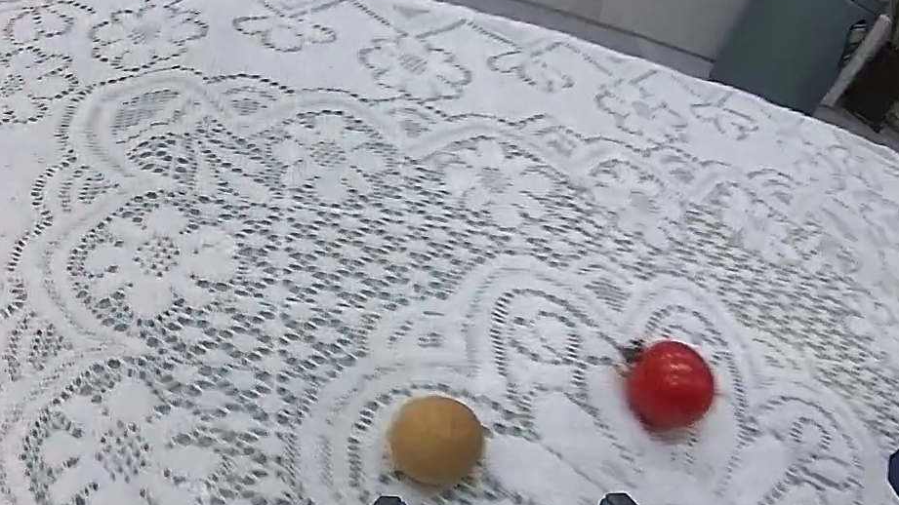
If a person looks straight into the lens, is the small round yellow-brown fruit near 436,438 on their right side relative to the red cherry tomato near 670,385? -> yes
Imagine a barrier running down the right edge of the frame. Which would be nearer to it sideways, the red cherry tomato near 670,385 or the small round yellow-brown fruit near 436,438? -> the red cherry tomato
